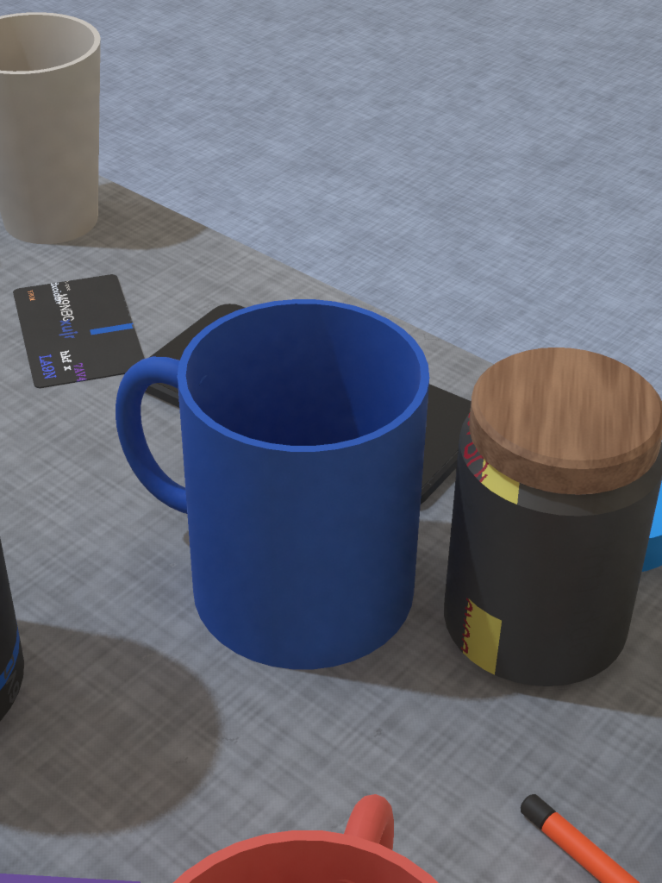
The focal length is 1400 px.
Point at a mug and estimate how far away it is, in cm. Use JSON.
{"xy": [286, 512], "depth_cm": 47.6}
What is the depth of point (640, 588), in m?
0.563
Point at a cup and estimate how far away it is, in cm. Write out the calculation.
Pixel: (48, 126)
Opposite edges: (50, 13), (50, 243)
Size in pixels = 243 - 13 = 230 px
Actual size ≈ 12.0 cm
Depth = focal length * actual size / size in pixels = 1400 * 12.0 / 230 = 73.0 cm
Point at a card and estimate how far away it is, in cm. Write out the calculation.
Pixel: (77, 330)
Opposite edges: (23, 339), (131, 321)
Size in pixels = sqrt((131 - 23)^2 + (339 - 321)^2) = 109 px
Actual size ≈ 5.4 cm
Depth = focal length * actual size / size in pixels = 1400 * 5.4 / 109 = 69.4 cm
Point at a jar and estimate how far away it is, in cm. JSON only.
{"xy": [552, 514], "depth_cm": 46.1}
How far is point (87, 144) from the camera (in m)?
0.728
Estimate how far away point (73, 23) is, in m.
0.730
